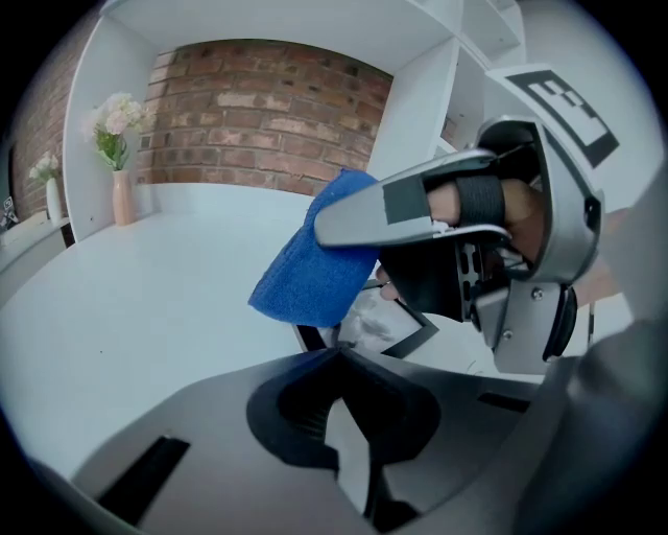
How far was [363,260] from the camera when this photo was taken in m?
0.120

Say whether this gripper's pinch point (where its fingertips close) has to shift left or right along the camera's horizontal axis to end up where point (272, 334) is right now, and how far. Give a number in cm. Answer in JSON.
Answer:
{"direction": "left", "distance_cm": 6.8}

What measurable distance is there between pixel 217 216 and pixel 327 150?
0.366 metres

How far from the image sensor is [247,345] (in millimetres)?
116

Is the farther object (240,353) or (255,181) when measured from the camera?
(255,181)

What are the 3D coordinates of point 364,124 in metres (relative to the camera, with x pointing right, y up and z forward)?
(0.083, 0.450, 0.387)

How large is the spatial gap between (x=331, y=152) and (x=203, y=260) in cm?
45.1

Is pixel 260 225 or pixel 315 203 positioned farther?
pixel 260 225

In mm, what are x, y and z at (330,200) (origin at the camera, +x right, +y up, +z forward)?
(-6, 56, 121)

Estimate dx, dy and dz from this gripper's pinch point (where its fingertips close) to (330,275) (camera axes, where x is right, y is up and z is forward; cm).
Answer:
(-1.4, 4.9, 1.3)

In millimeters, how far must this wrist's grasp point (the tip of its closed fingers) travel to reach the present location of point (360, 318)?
49

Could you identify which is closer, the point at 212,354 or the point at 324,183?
the point at 212,354

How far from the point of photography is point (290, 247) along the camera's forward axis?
12.4 cm

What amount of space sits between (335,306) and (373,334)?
0.050 meters

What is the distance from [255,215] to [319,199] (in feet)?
1.155

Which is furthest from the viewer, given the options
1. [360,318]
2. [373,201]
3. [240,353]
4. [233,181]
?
[233,181]

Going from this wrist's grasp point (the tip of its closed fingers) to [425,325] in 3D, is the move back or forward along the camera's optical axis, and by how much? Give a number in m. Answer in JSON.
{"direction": "forward", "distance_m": 0.059}

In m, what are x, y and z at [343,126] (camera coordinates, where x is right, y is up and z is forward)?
(0.017, 0.430, 0.381)

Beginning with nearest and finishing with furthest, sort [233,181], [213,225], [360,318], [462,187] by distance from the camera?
[462,187] → [360,318] → [213,225] → [233,181]

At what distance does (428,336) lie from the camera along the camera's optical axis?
0.157 meters

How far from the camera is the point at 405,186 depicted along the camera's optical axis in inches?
2.84

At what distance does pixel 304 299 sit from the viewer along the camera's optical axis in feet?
0.404

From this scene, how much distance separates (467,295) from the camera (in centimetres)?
10.8

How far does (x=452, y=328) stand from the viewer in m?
0.186

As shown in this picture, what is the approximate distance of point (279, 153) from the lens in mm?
384

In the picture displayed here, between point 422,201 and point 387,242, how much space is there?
2.9 centimetres

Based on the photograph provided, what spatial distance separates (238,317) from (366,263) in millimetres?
131
